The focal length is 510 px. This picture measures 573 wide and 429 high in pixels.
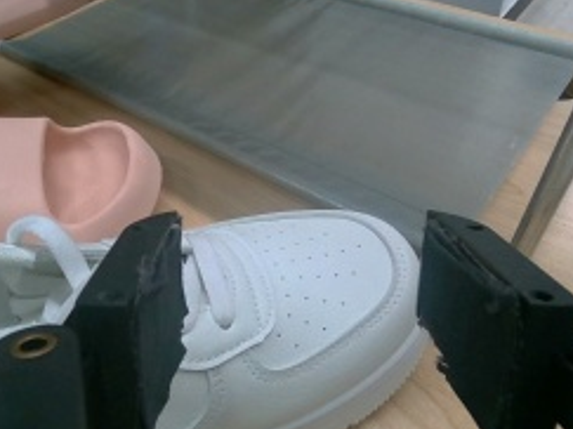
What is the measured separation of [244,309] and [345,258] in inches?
1.98

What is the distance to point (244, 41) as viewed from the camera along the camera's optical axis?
449mm

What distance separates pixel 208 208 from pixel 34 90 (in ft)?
0.689

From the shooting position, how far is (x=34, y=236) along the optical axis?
16.8cm

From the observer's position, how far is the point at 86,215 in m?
0.285

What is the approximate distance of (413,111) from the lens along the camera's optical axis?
1.210ft

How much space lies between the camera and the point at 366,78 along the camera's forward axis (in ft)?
1.317

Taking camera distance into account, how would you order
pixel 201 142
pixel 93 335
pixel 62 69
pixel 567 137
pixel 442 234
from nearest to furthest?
pixel 93 335
pixel 442 234
pixel 567 137
pixel 201 142
pixel 62 69

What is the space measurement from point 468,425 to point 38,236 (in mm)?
185

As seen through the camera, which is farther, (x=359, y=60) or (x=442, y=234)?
(x=359, y=60)

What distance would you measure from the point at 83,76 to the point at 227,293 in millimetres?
313

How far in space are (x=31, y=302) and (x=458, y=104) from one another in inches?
12.11

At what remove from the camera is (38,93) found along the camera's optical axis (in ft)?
1.326

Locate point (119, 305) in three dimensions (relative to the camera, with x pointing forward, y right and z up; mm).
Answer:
(70, -23, -13)

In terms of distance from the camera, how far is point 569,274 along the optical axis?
0.271m

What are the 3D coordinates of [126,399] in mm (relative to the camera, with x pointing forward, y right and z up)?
(73, -23, -27)

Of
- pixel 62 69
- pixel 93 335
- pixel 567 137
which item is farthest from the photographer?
pixel 62 69

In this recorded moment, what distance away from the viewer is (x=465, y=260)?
0.290 ft

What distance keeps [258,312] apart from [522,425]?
11.0 centimetres

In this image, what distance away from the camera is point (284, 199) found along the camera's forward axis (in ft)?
1.028

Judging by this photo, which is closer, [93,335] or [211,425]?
[93,335]

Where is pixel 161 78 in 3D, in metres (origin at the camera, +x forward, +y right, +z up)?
(0.410, -0.101, 0.110)

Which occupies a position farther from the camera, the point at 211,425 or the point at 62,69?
the point at 62,69
